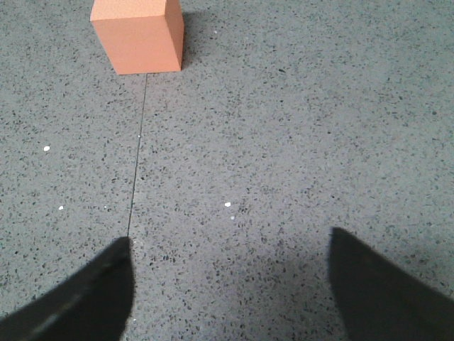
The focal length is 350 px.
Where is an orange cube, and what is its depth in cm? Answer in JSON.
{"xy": [139, 32], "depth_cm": 28.5}
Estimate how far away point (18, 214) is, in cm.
26.9
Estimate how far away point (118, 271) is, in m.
0.10
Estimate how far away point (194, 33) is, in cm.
34.5
